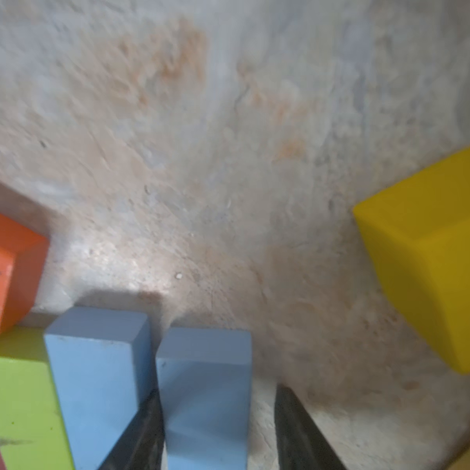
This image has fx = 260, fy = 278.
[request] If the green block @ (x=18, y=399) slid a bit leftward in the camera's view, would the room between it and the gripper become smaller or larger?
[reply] larger
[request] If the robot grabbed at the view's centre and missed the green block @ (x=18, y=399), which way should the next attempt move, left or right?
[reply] left
